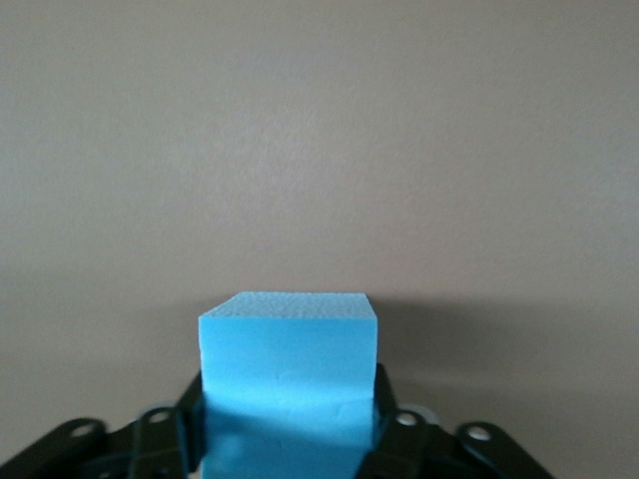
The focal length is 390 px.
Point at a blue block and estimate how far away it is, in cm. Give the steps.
Position in the image: (290, 358)
Edges: (203, 385), (373, 385)
Apparent span = 373 − 203 = 170 px
True span ≈ 5.7 cm
Distance = focal length × true span / apparent span = 390 × 5.7 / 170 = 13.1 cm
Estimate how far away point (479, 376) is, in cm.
17.7
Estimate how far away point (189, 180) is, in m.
0.183
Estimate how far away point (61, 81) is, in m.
0.187
